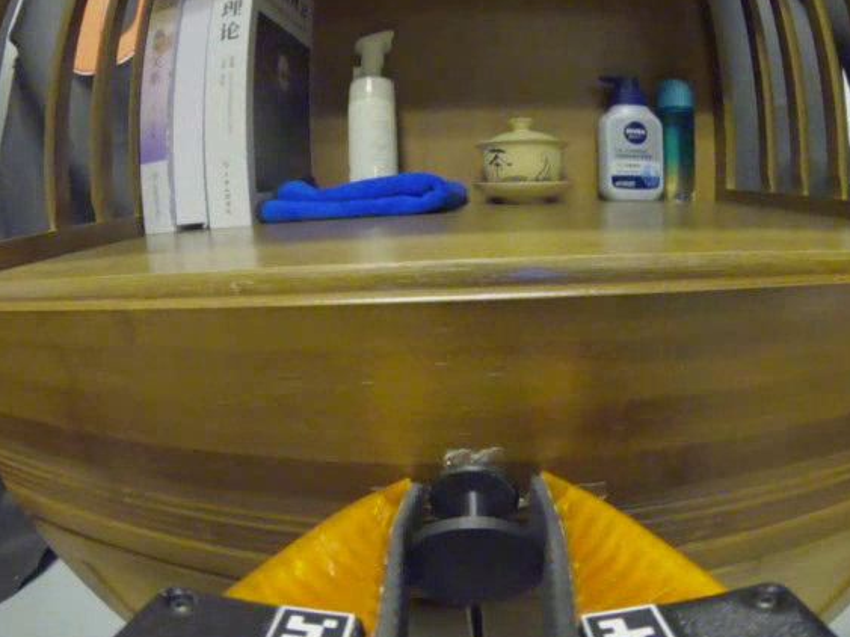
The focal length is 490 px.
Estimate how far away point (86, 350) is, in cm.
12.3
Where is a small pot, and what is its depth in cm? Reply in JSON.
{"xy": [521, 154], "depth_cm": 41.3}
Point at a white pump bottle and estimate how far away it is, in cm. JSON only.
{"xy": [373, 94], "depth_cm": 42.3}
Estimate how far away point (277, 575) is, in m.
0.080
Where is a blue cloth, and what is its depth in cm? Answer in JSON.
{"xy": [414, 192], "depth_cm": 35.2}
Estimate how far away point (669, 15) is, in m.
0.467
